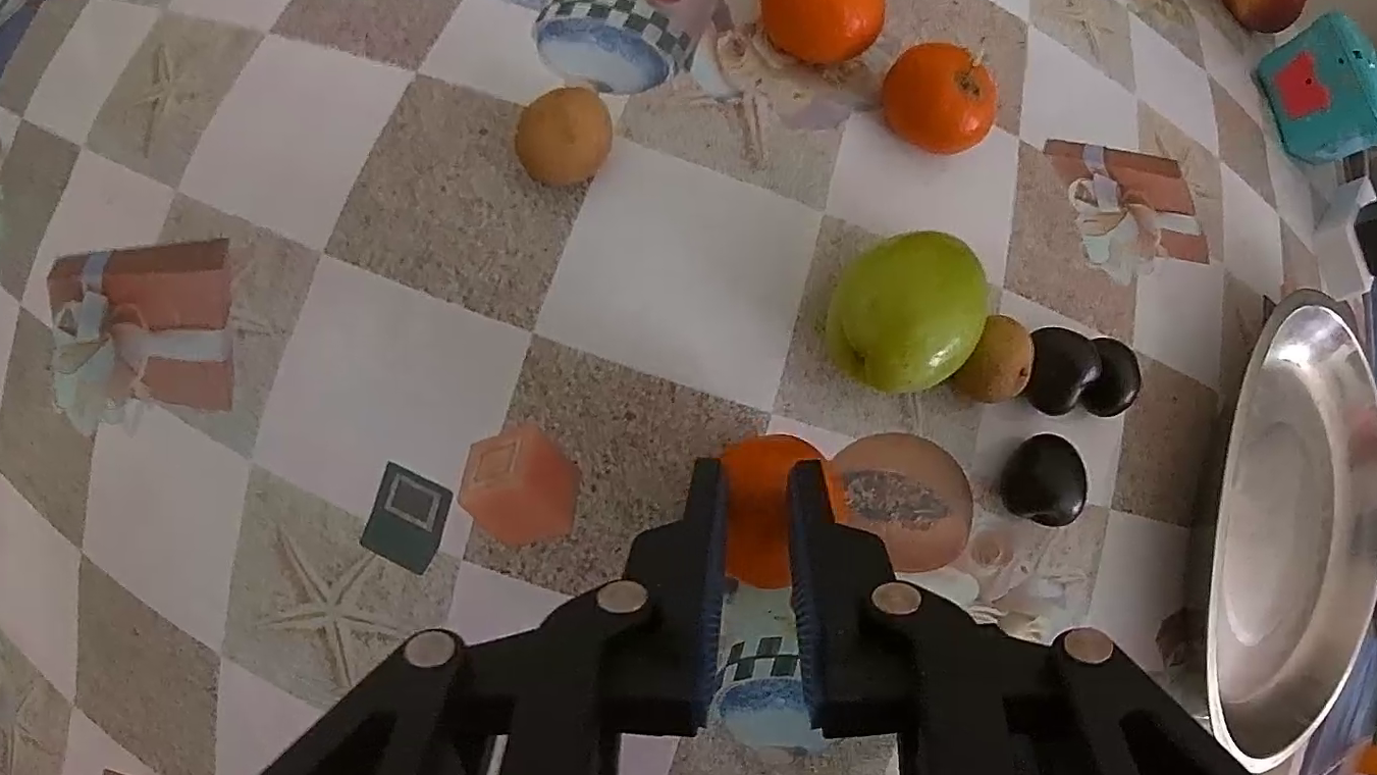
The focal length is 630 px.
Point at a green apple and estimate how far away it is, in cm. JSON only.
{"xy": [905, 317], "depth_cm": 14.8}
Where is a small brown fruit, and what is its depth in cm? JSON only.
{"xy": [566, 134], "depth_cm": 14.7}
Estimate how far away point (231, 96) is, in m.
0.14
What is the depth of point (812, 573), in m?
0.09
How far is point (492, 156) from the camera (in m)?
0.16
